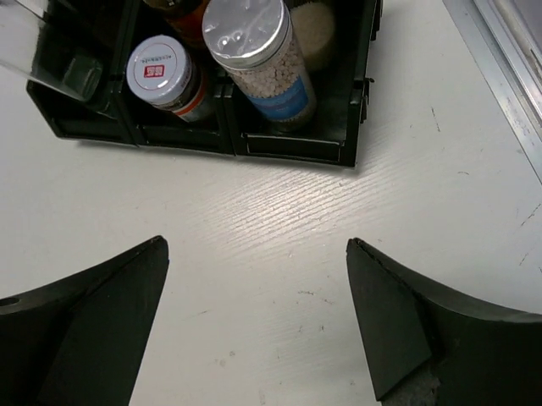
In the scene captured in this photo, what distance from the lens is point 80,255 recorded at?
1.356 feet

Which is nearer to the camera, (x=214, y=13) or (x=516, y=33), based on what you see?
(x=214, y=13)

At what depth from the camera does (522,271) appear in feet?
0.927

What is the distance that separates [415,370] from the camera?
0.261 ft

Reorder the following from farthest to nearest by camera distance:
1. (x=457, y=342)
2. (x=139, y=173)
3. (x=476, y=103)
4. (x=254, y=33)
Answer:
(x=139, y=173), (x=476, y=103), (x=254, y=33), (x=457, y=342)

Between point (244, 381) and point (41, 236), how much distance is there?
325 millimetres

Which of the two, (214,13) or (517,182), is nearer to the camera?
(214,13)

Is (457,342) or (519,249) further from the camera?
(519,249)

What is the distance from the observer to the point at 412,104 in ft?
1.063

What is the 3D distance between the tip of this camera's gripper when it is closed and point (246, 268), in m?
0.208

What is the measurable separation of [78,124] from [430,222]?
0.401 meters

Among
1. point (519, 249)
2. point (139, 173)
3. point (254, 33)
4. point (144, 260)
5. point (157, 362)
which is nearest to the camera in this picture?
point (144, 260)

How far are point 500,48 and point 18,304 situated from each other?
422 mm

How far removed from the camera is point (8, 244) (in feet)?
1.470

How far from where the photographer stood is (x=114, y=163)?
414mm

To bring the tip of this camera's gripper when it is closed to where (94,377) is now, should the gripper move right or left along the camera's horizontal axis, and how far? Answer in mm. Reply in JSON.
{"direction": "left", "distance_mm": 41}

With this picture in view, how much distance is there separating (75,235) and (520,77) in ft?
1.727

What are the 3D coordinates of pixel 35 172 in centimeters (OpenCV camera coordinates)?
(-32.2, -4.8, 44.9)

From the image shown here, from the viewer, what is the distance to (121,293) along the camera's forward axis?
0.103 metres

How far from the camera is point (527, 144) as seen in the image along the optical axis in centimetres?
29.7

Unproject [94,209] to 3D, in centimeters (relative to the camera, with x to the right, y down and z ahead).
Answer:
(-22.3, 0.2, 41.5)

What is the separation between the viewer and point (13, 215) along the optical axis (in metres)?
0.451

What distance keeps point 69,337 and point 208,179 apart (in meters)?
0.306

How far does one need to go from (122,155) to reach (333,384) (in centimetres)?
35.3

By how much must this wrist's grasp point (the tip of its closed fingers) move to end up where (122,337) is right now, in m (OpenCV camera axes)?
(-0.041, 0.024, -0.046)

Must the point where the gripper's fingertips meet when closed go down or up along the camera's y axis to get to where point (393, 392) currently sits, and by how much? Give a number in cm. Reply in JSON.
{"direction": "down", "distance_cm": 3.6}

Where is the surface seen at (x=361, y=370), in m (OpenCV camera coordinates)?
(0.084, 0.152, 0.309)
